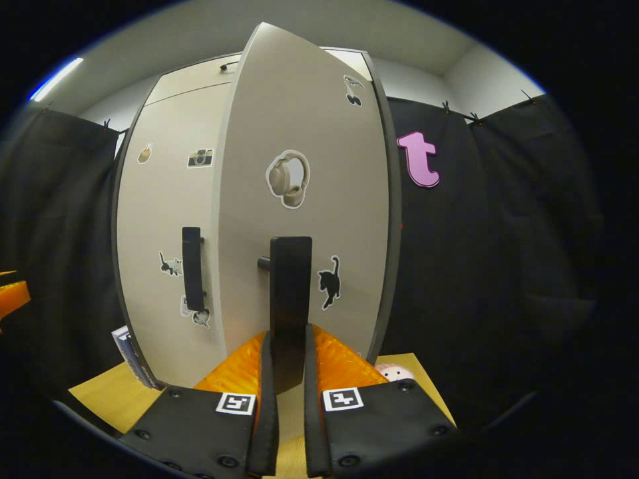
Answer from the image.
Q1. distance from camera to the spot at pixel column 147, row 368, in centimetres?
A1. around 18.7 centimetres

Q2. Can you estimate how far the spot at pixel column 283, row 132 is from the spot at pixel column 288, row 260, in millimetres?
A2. around 112 millimetres

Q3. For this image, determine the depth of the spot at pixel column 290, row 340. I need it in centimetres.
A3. around 12.3 centimetres

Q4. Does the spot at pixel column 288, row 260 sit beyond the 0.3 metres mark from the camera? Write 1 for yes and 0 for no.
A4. 0

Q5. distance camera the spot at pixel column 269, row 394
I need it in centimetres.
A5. around 6.5 centimetres

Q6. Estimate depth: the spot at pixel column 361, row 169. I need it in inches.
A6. around 7.9 inches

